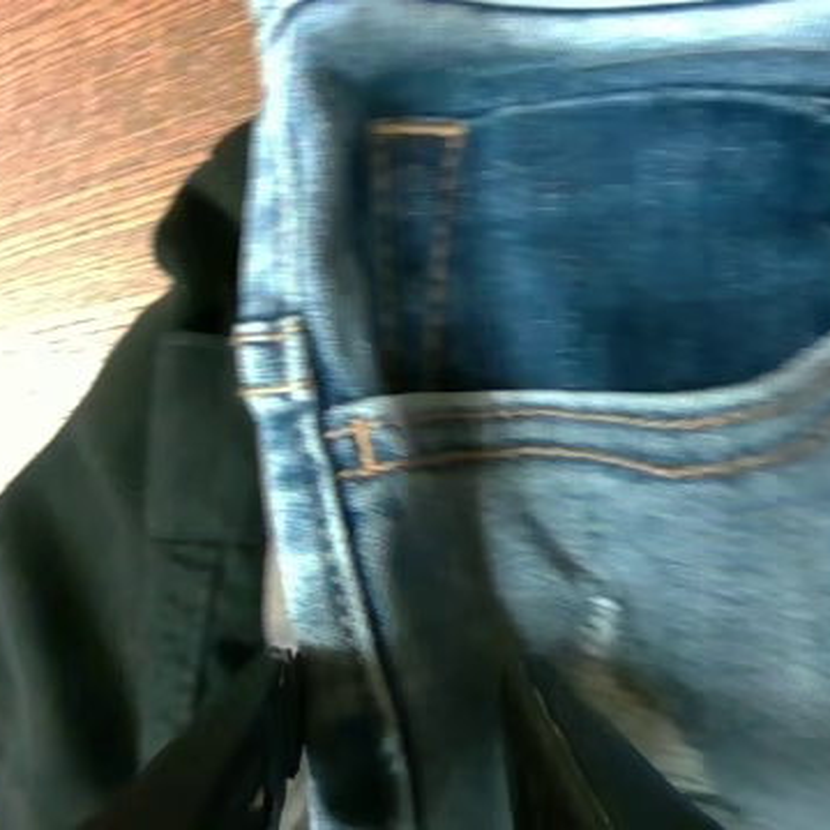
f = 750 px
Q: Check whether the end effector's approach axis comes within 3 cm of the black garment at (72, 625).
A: no
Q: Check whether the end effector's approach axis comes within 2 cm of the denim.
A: no
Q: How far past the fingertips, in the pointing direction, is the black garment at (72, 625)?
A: 4.9 cm
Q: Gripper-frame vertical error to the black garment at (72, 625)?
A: down by 3.2 cm
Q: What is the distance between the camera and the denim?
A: 9.8 cm
